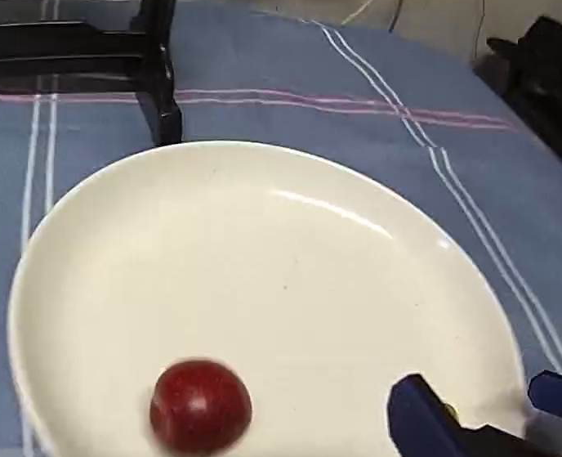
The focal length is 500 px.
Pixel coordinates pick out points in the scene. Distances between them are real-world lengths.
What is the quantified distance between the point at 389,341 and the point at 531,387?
8.6 centimetres

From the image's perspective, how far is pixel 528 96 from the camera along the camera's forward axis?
45.17 inches

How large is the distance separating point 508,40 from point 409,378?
1.439 metres

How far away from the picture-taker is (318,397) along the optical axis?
23.0 cm

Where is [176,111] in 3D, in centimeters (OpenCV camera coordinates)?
(-7.2, -8.3, 34.3)

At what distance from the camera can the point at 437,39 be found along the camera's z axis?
1201 millimetres

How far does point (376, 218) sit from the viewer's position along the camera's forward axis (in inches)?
12.43

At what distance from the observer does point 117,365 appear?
0.682 feet

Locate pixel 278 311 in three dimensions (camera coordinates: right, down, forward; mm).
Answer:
(-1, 43, 260)

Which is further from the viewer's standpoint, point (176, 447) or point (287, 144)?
point (287, 144)

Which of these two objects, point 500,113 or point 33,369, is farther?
point 500,113

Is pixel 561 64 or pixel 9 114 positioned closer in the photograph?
pixel 9 114

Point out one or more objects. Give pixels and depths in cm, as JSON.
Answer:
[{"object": "dark red fruit", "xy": [202, 409], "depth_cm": 16.7}, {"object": "white plate", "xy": [267, 162], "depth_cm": 31.2}]

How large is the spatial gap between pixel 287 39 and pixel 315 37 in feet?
0.129

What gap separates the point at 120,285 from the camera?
0.236 m

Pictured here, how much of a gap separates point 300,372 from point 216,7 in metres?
0.449

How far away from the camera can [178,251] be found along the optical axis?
265 mm

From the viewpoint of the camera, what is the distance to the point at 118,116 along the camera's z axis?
35.9 cm
